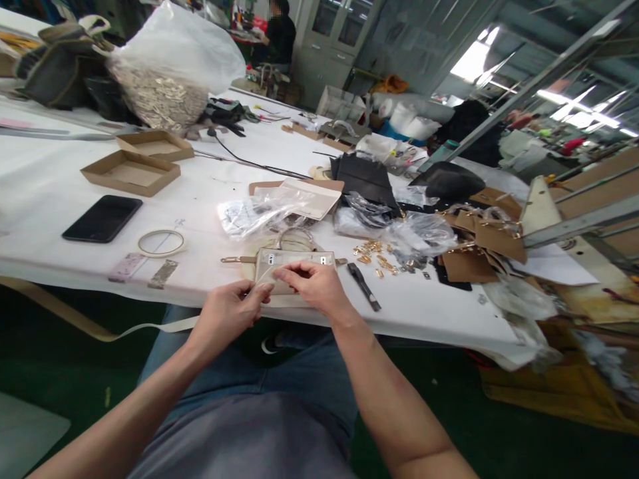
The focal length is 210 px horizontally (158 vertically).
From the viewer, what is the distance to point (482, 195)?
1.290 metres

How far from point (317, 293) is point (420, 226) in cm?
44.5

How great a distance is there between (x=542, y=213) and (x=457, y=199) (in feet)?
0.930

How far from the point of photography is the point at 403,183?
3.388 feet

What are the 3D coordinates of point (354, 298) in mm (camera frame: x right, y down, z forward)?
(85, 192, 514)

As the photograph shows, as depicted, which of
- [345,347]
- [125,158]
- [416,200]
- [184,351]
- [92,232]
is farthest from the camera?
[416,200]

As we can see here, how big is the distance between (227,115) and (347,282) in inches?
42.73

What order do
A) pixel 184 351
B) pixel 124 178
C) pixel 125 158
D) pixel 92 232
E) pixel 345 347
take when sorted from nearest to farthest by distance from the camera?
1. pixel 184 351
2. pixel 345 347
3. pixel 92 232
4. pixel 124 178
5. pixel 125 158

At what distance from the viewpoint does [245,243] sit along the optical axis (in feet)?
1.625

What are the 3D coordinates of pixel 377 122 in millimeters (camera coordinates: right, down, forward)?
(882, -2358, 3200)

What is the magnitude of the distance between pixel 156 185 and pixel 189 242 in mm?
240

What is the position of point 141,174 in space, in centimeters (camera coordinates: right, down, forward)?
(-48.1, -23.2, 52.5)

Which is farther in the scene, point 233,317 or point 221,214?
point 221,214

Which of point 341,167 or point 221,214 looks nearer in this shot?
point 221,214

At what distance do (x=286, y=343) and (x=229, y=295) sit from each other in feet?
2.495

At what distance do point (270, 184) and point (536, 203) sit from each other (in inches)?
42.22

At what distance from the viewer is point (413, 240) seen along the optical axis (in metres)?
0.650

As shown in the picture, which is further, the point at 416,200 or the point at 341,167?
the point at 416,200

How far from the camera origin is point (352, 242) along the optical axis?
0.629 m

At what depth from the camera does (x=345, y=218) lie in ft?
2.034

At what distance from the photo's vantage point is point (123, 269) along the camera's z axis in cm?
38.2

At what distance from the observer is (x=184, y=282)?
1.317 feet

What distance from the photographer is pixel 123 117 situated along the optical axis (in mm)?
652
